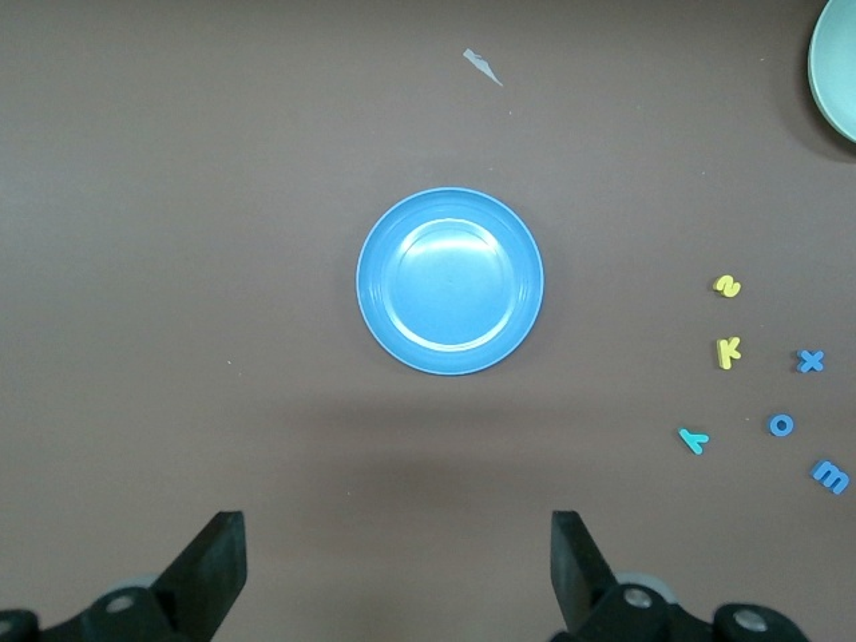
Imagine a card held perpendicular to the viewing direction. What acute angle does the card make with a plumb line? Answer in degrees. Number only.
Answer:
86
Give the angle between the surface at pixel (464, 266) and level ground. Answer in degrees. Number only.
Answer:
1
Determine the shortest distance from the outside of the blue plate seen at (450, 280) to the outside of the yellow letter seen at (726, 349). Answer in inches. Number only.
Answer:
8.0
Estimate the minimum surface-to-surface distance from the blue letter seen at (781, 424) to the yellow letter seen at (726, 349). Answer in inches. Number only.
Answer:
2.9
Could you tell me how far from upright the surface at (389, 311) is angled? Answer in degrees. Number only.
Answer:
70
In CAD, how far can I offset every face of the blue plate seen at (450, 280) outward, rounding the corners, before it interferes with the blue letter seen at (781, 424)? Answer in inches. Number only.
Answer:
11.3
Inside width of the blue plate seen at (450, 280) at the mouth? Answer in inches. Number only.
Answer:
7.2
